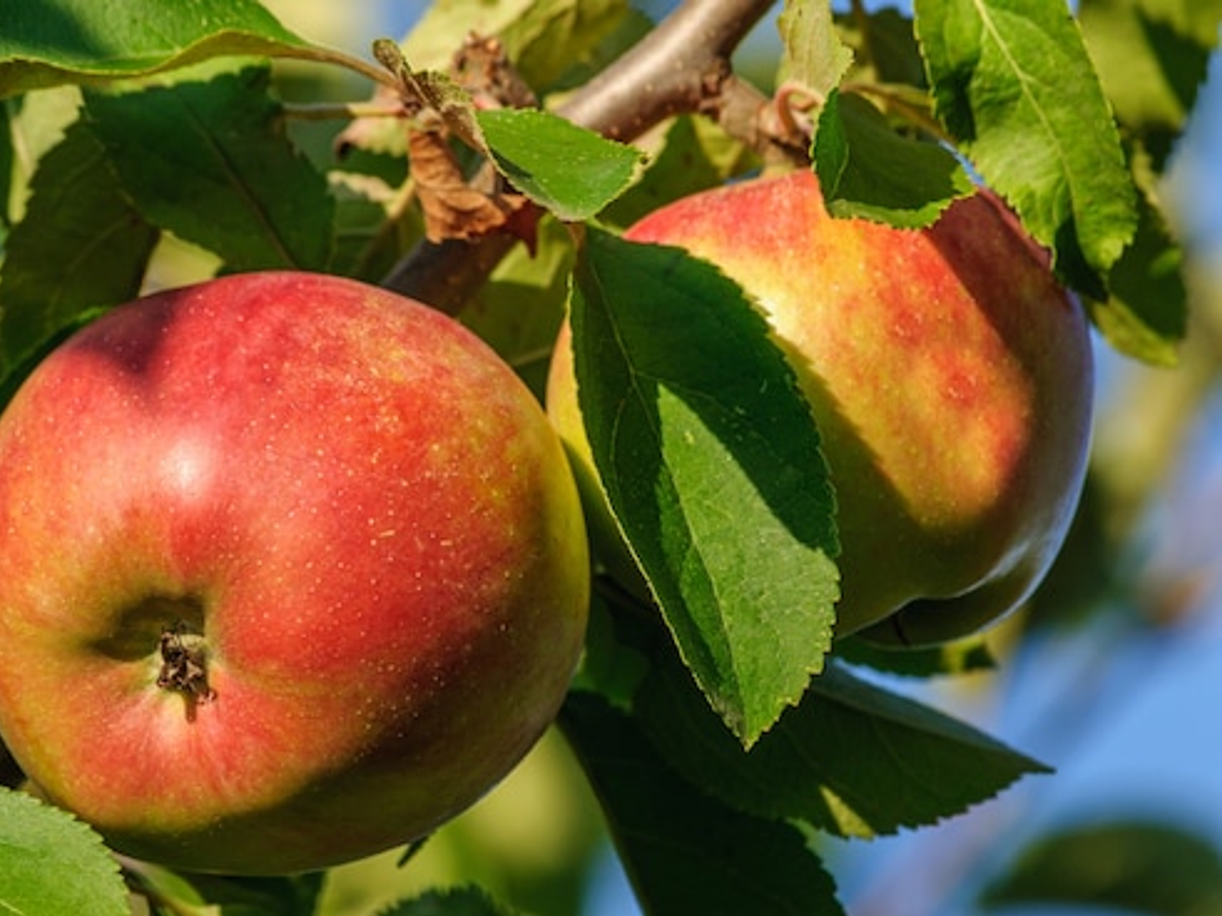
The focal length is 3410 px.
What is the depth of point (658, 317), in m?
0.43
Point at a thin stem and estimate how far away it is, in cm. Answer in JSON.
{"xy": [344, 110], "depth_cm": 48.9}
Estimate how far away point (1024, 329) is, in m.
0.45
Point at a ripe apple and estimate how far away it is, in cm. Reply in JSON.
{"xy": [270, 571], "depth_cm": 40.5}
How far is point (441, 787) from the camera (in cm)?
41.6
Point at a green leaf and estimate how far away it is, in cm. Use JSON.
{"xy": [708, 469], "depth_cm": 41.8}
